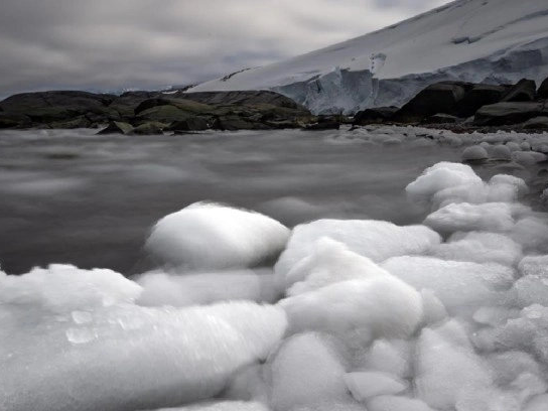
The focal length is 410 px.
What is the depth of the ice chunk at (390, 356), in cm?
95.8
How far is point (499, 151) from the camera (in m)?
4.45
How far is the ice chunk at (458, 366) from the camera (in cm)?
89.5
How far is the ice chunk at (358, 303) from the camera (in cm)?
110.1
